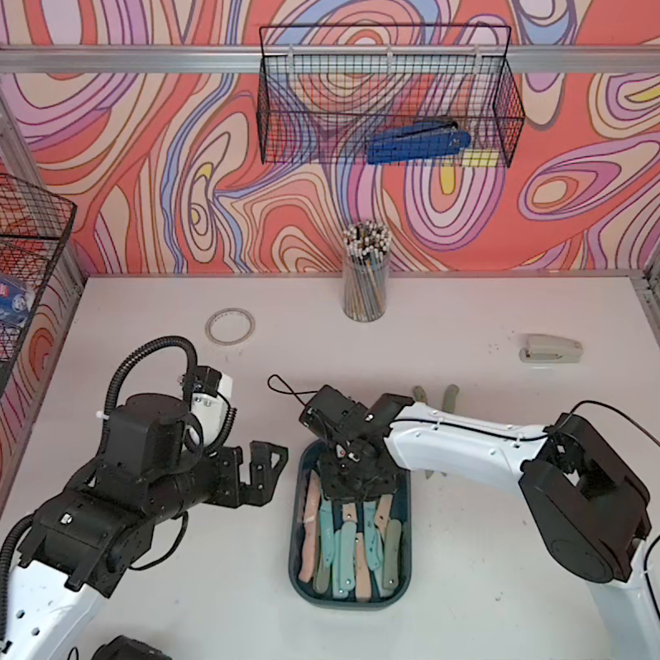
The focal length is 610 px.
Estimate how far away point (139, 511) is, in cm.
53.0
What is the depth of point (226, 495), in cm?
63.5
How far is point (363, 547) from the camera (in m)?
0.868
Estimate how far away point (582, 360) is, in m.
1.094
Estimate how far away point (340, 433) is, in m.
0.740
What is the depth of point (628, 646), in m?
0.623
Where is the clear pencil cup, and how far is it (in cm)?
(366, 246), 102.3 cm
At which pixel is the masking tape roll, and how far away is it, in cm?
(253, 326), 114.7 cm
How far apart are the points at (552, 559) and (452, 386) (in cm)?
50.3
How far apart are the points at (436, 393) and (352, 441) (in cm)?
38.5
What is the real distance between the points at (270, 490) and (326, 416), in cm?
13.9
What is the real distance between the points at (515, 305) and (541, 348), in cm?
13.7
